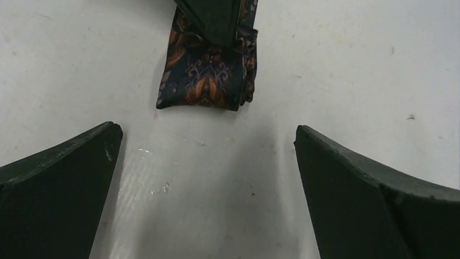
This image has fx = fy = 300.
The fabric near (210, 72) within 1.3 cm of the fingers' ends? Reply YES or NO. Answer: NO
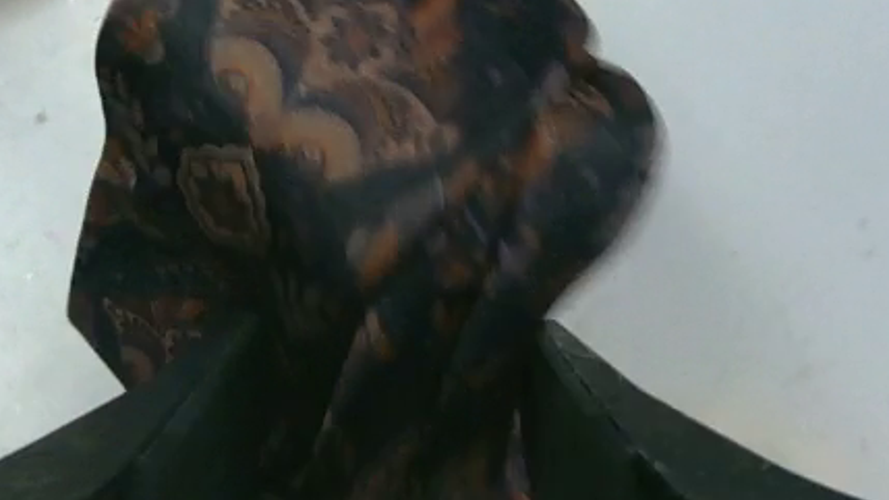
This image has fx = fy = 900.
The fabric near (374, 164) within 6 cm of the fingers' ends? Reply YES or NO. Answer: YES
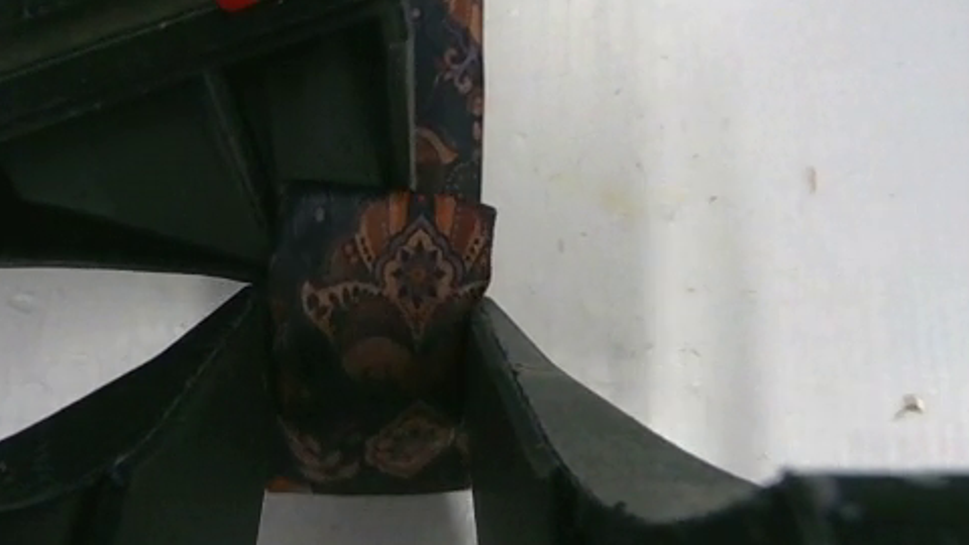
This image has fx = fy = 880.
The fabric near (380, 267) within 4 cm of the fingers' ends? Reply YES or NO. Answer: YES
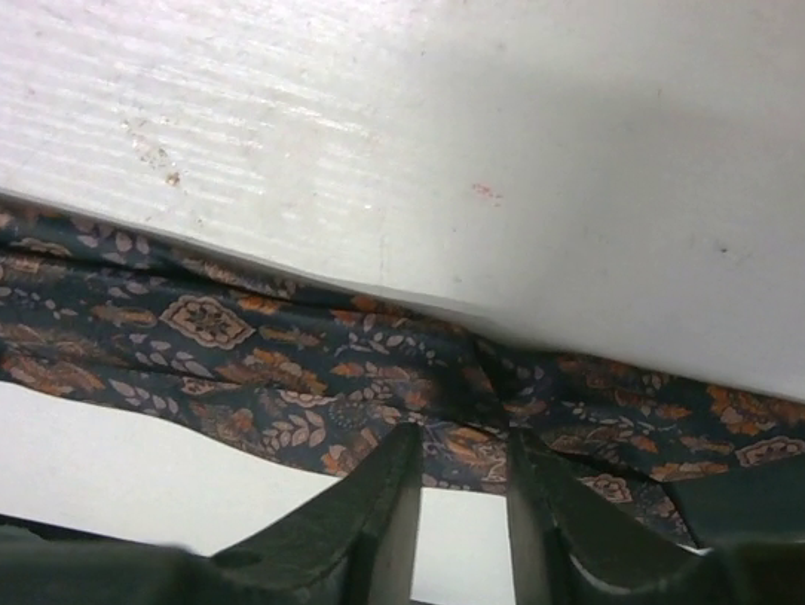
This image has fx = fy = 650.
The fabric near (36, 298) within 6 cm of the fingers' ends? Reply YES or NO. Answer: NO
